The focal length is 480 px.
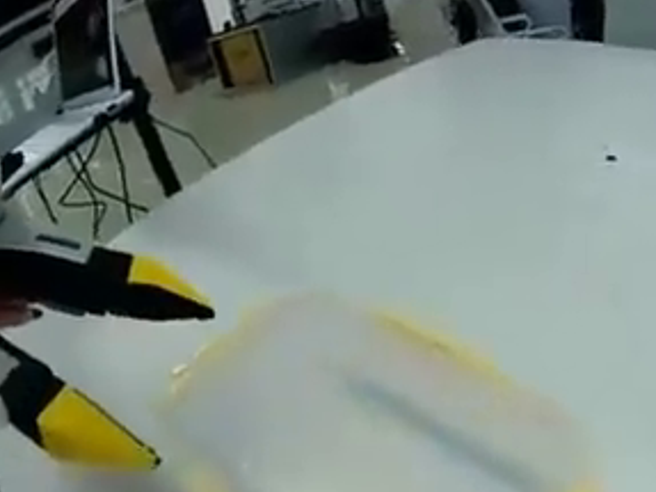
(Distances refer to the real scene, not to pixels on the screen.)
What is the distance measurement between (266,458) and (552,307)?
0.193m

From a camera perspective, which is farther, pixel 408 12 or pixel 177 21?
pixel 177 21

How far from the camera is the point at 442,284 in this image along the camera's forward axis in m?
0.319

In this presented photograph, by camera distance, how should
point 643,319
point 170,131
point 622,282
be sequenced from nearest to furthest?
point 643,319
point 622,282
point 170,131

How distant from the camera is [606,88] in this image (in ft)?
1.957

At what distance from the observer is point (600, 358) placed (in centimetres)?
22.8

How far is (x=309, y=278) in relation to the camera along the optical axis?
0.370m

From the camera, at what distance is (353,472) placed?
8.58 inches

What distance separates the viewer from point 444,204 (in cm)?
40.9

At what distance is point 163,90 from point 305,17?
2146mm

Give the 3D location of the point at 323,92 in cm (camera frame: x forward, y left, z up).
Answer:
(358.0, 6.6, 118.0)

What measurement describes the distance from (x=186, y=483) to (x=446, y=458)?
0.145 m

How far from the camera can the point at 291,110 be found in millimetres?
3342

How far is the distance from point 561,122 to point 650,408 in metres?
0.413

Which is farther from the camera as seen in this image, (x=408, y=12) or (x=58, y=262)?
(x=408, y=12)

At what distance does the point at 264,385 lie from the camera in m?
0.286

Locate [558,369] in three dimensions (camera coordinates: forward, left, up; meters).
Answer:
(0.231, -0.124, -0.066)

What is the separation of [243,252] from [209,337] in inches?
4.31

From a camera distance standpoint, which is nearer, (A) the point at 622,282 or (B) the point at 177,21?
(A) the point at 622,282

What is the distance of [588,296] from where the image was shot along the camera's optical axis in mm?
270

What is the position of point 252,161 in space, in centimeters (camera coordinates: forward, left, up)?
(64.9, 10.5, 11.6)

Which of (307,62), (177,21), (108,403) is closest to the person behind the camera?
(108,403)

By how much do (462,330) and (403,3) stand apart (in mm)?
1818
